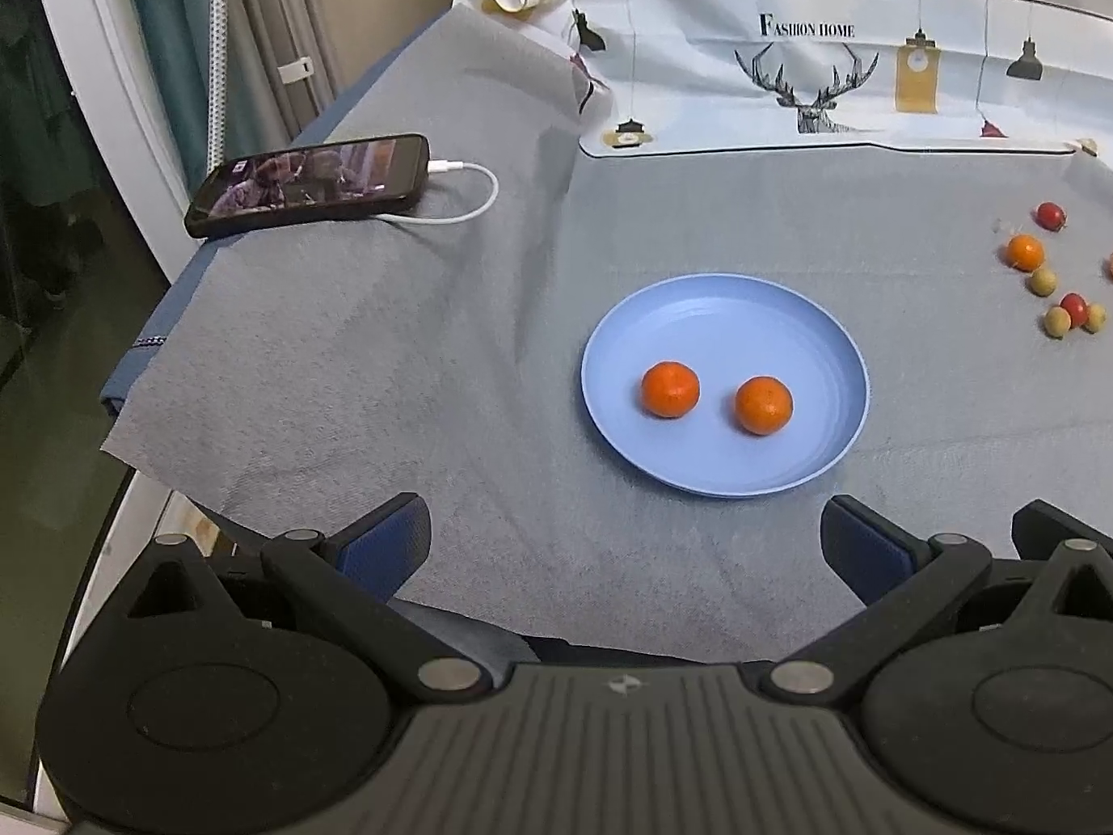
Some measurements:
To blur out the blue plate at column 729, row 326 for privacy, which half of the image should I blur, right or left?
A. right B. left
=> A
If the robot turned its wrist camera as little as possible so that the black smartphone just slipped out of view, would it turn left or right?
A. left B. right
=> B
